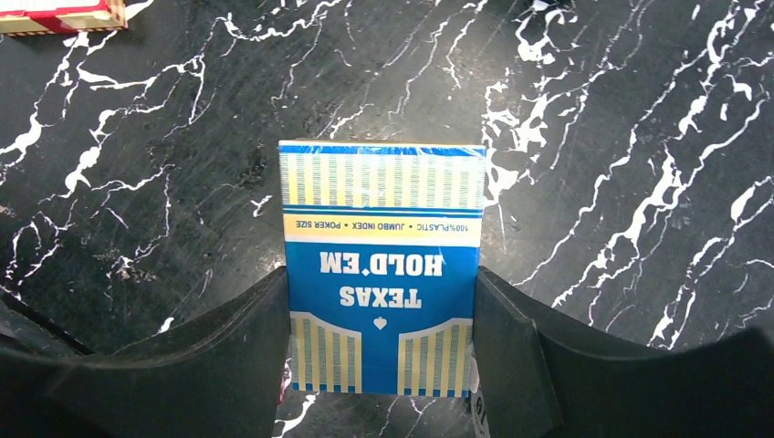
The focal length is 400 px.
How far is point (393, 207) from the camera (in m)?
0.126
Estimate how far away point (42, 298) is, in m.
0.231
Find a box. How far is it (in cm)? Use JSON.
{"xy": [382, 200], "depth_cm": 12.6}
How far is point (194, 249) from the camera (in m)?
0.238
